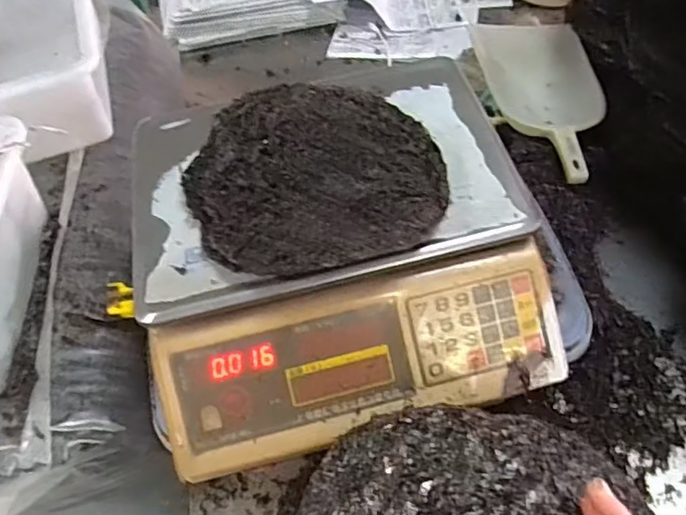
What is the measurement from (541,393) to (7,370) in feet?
1.74

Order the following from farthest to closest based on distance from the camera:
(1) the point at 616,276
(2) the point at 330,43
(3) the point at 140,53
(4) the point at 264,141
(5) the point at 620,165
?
(2) the point at 330,43, (3) the point at 140,53, (5) the point at 620,165, (1) the point at 616,276, (4) the point at 264,141

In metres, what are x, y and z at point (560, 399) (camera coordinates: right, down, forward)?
(0.241, 0.157, 0.609)

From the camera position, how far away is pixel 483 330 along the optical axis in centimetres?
45.6

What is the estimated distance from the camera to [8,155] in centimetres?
54.7

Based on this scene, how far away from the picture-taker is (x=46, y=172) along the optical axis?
2.243 ft

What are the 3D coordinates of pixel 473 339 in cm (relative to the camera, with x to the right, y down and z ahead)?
(10.7, 6.7, 45.6)

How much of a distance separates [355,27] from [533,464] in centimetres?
94.2

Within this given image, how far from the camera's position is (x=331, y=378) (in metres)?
0.45

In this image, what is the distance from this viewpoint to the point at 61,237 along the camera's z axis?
0.61m

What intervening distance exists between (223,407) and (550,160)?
1.888 feet

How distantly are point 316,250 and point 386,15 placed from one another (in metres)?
0.83

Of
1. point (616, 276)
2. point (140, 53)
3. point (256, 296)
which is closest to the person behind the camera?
point (256, 296)

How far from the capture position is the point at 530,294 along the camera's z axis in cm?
45.8

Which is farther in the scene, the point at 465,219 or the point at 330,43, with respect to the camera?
the point at 330,43

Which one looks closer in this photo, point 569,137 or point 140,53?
point 569,137

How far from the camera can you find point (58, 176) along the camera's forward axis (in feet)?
2.25

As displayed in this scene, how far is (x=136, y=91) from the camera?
0.82 metres

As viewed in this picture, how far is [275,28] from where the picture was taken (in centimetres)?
110.9

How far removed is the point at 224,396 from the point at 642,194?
2.058 feet

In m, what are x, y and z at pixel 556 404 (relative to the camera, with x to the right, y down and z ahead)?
(0.235, 0.162, 0.607)

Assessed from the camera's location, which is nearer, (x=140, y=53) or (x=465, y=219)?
(x=465, y=219)

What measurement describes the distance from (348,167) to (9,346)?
0.35 meters
